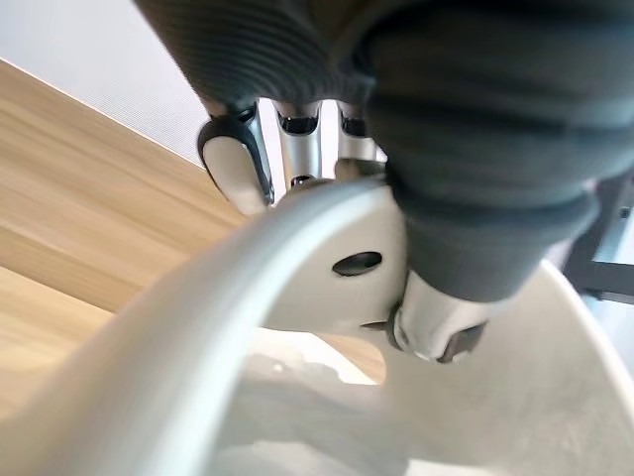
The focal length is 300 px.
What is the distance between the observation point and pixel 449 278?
0.208ft

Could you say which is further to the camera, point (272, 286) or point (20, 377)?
point (20, 377)

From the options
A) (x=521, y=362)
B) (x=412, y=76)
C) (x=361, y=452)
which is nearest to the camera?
(x=412, y=76)

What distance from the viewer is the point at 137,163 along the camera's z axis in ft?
0.30

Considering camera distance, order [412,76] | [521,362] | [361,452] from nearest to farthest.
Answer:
[412,76] → [521,362] → [361,452]

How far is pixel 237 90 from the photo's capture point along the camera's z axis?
7.2 cm

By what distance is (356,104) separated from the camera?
7.4cm

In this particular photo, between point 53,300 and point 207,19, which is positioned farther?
point 53,300

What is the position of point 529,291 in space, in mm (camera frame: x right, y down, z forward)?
(60, 14, 88)

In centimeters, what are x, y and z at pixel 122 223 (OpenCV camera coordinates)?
(-6.3, -0.7, 9.2)

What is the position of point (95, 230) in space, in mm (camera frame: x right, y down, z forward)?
(-69, -4, 90)

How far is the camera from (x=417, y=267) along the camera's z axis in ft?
0.22

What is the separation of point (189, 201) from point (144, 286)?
0.101 feet

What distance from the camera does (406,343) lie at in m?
0.09

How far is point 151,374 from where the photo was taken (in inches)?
1.84

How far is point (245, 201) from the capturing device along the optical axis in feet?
0.36

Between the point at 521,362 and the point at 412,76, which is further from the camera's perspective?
the point at 521,362

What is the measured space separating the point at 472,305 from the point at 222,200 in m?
0.09

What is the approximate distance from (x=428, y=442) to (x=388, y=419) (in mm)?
17

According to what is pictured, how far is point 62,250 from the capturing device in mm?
87

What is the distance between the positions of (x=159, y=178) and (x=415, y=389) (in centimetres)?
12.1

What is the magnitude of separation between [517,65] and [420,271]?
4.1 cm

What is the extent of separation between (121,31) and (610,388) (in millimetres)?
203
